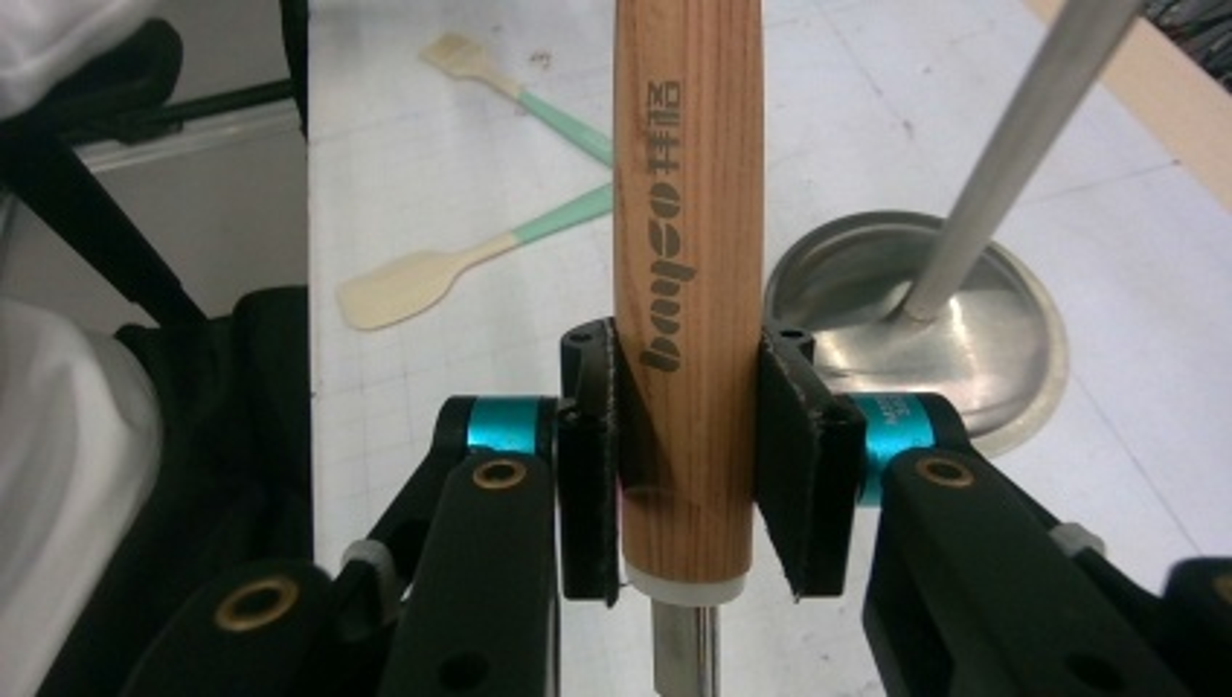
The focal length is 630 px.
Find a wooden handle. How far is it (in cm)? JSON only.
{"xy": [690, 155], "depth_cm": 8.4}
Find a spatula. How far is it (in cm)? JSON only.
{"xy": [399, 288], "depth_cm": 36.0}
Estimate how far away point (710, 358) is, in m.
0.090
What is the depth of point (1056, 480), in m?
0.280
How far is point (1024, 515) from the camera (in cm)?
6.1
